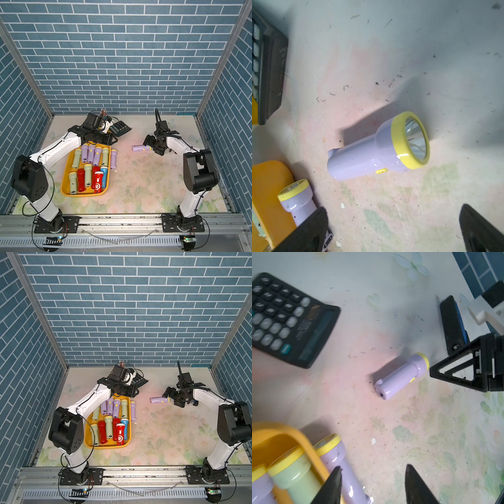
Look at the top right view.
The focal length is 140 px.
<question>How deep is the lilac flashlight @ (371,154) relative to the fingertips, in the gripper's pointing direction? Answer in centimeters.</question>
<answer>That'd be 4.7 centimeters.</answer>
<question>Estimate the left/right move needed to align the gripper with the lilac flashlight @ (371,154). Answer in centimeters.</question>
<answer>Estimate: 1.8 centimeters left.</answer>
